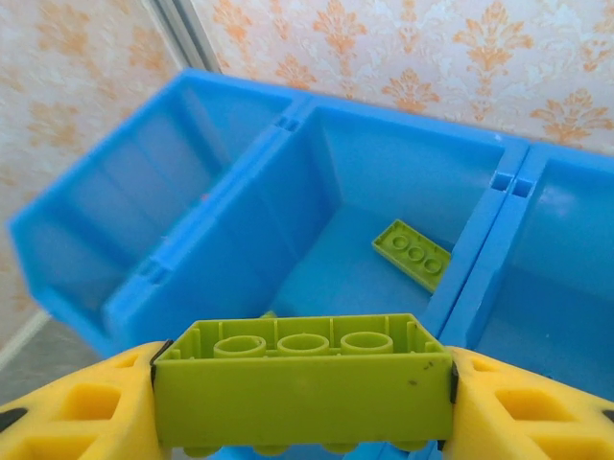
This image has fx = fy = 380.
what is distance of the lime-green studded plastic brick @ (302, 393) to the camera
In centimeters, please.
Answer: 7.3cm
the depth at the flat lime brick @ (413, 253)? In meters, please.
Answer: 0.298m
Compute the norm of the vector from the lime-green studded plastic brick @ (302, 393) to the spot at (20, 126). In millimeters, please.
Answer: 432mm
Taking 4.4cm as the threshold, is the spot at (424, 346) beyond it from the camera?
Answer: yes
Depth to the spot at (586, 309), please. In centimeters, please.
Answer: 25.3cm
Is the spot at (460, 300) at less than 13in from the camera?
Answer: yes
